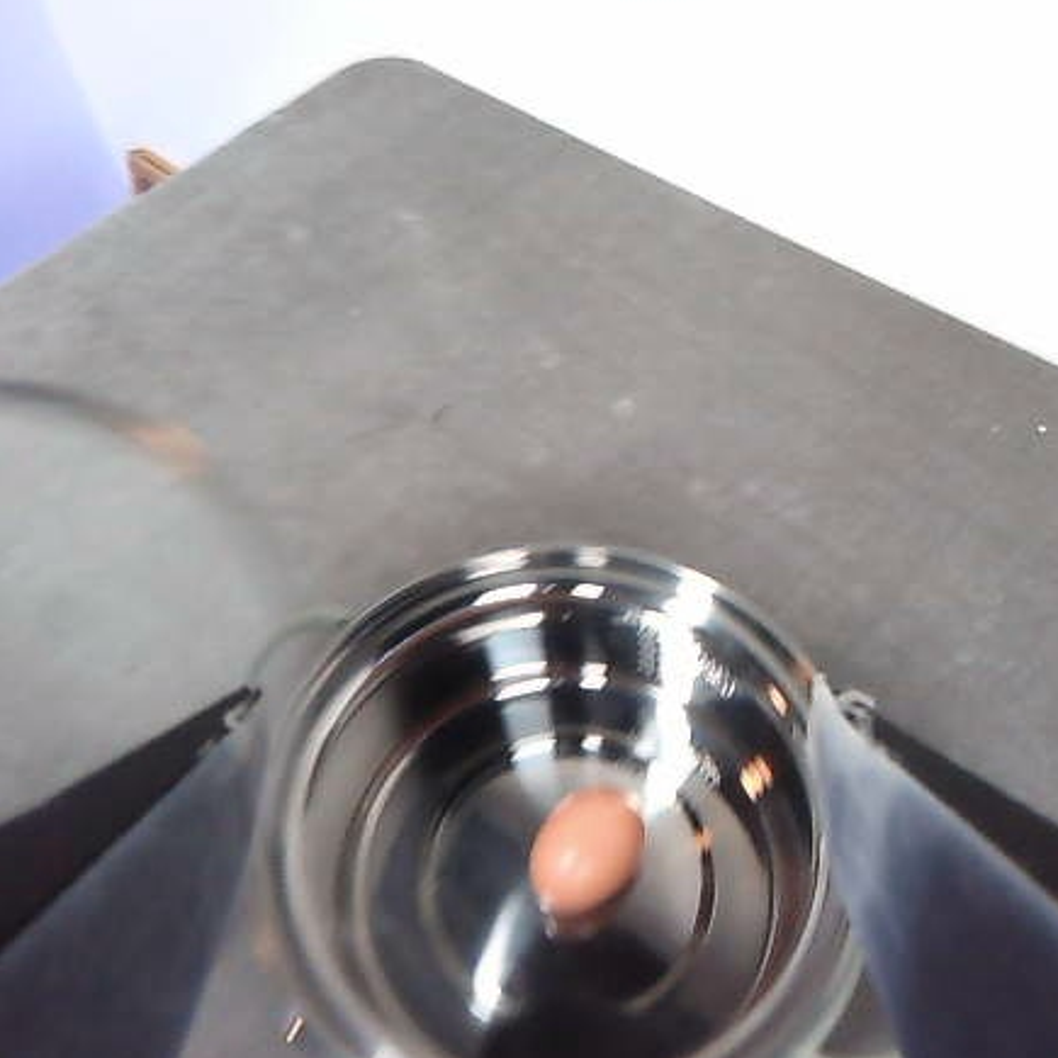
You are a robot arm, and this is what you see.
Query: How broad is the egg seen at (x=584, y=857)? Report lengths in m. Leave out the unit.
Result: 0.045
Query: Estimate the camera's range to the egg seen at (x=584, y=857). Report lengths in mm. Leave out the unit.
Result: 447
